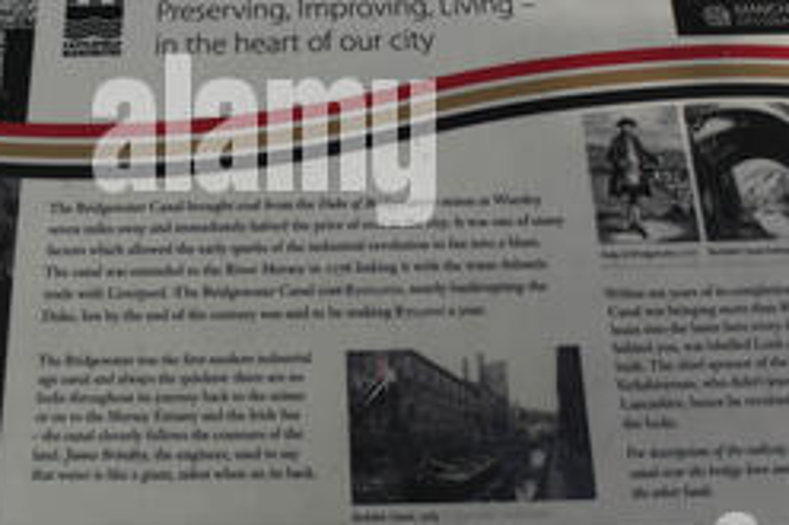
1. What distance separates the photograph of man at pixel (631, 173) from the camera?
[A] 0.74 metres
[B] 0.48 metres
[A]
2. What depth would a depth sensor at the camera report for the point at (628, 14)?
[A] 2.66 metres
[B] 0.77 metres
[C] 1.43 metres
[B]
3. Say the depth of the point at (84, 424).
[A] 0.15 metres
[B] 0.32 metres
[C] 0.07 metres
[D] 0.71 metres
[D]
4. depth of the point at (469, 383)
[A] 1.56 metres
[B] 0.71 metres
[B]
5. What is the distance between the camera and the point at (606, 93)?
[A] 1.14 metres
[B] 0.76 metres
[B]
